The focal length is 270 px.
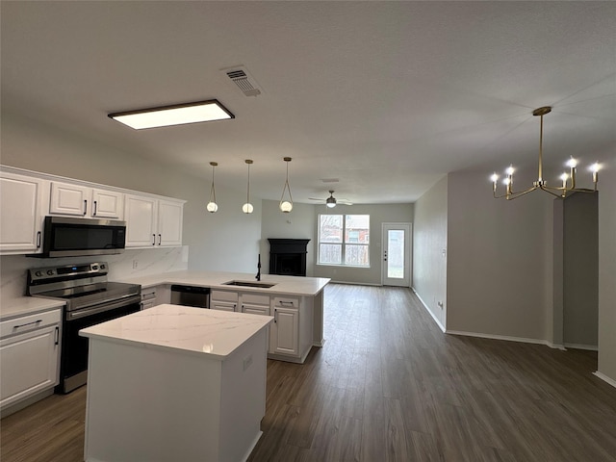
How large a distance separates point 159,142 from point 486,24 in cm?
330

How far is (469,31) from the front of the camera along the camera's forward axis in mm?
1349

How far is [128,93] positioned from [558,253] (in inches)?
214

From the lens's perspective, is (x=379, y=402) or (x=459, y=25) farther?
(x=379, y=402)

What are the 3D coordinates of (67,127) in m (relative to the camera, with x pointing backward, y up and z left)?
(-2.80, 1.09, 2.52)

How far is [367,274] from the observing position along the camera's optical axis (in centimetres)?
841

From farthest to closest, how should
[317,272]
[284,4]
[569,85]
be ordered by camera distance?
[317,272], [569,85], [284,4]

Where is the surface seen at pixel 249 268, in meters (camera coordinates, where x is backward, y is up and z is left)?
(-7.51, -1.04, 1.64)

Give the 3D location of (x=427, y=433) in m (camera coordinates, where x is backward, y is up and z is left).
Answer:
(-2.06, -1.56, -0.93)

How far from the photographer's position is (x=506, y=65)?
1.61 metres

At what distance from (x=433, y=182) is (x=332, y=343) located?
347 cm

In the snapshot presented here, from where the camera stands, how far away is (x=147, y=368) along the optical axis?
156cm

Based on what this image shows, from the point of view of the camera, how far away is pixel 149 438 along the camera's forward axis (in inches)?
61.4

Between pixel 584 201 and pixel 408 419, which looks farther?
pixel 584 201

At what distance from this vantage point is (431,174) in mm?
4430

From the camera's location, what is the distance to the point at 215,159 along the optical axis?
3875 mm

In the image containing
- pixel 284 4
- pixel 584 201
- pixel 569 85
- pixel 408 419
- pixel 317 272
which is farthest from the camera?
pixel 317 272

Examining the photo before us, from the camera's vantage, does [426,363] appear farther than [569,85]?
Yes

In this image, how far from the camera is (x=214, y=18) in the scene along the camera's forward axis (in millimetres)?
1315

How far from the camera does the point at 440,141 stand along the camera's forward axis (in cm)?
290

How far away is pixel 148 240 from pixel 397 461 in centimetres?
363

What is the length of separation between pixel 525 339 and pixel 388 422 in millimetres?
3133

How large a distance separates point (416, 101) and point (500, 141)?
1467mm
